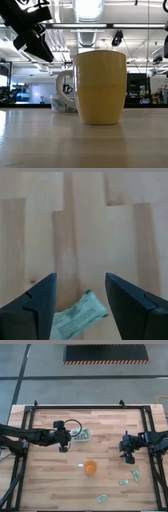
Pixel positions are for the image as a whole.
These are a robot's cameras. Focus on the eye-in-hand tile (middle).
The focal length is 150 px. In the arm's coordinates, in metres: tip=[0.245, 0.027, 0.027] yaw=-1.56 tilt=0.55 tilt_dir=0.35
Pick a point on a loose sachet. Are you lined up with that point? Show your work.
Loose sachet: at (75, 316)
Where the gripper would land: (88, 280)
Error right in the image ≈ -0.012 m
Error up in the image ≈ -0.034 m
Image right, in the arm's axes = (cos(yaw), sin(yaw)) = (cos(-1.56), sin(-1.56)) = (0.011, -1.000)
Image up, in the arm's axes = (-sin(yaw), cos(yaw)) = (1.000, 0.011)
Move = error right · image right + error up · image up = -0.012 · (0.011, -1.000) + (-0.034) · (1.000, 0.011) = (-0.034, 0.012) m
Target = tip + move = (0.245, 0.027) + (-0.034, 0.012) = (0.211, 0.039) m
Distance to move = √((-0.034)² + 0.012²) = 0.036 m
Lined up (within 0.02 m)? 0.036 ≥ 0.02, so no
